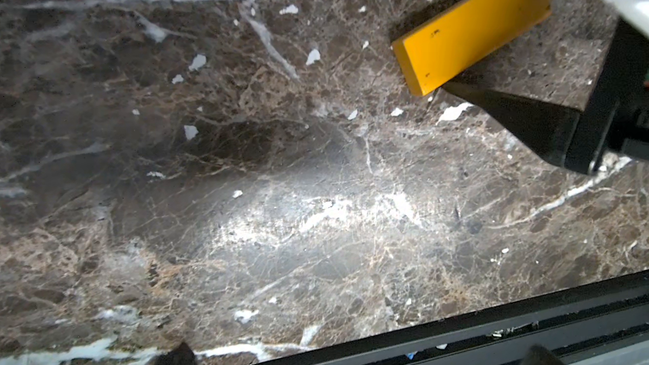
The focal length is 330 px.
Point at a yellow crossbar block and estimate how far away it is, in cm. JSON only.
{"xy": [498, 13], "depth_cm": 17.6}
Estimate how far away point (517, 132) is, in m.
0.143
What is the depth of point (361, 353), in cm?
21.8
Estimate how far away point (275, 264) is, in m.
0.187
